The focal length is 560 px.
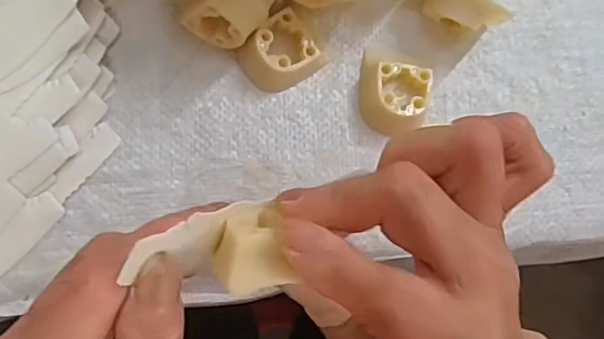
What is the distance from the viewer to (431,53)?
0.318 m

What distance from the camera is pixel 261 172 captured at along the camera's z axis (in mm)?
293

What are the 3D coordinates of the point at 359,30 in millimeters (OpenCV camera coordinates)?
(31, -78, 314)

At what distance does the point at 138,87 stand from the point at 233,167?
65mm

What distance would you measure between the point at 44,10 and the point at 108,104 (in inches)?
2.07

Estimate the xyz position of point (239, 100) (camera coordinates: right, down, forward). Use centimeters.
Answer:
(-3.4, -3.7, 29.7)

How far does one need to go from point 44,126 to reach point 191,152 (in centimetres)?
7.2

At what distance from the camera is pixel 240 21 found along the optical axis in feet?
0.893

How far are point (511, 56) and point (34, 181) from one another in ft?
0.881

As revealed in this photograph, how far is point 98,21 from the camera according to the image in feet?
0.927

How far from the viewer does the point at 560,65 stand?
332 mm

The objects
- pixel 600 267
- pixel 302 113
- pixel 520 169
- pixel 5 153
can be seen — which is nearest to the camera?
pixel 520 169

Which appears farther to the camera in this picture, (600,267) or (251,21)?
(600,267)

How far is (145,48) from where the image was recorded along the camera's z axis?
0.294 m

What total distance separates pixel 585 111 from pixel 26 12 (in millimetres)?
307

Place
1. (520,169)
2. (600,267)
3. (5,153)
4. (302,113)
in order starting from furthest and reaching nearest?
(600,267), (302,113), (5,153), (520,169)

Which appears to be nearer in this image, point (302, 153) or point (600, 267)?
point (302, 153)

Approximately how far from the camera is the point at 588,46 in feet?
1.103

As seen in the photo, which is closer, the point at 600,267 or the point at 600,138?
the point at 600,138

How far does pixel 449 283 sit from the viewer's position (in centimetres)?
16.7

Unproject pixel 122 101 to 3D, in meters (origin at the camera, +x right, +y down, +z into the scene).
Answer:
(-0.093, -0.035, 0.286)

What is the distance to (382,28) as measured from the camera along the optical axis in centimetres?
31.6

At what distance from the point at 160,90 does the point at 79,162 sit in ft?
0.181
